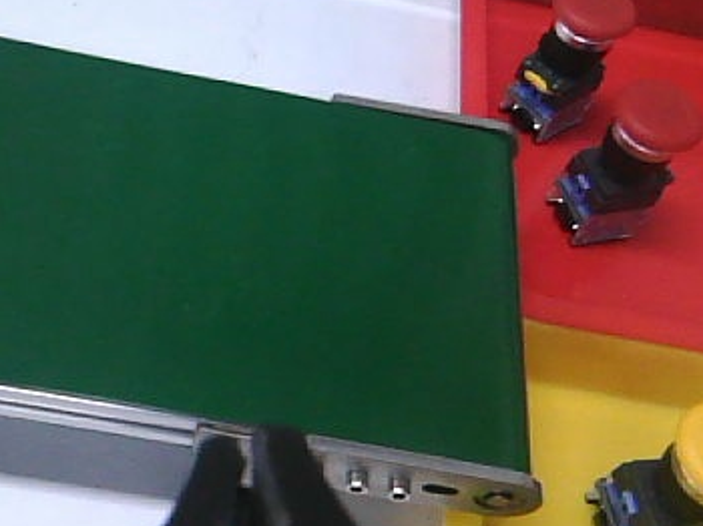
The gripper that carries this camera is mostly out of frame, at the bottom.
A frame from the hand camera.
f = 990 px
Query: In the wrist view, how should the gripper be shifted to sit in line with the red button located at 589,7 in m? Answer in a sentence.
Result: It needs 0.15 metres right and 0.01 metres up.
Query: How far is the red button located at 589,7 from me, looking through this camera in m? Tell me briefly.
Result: About 0.44 metres from the camera.
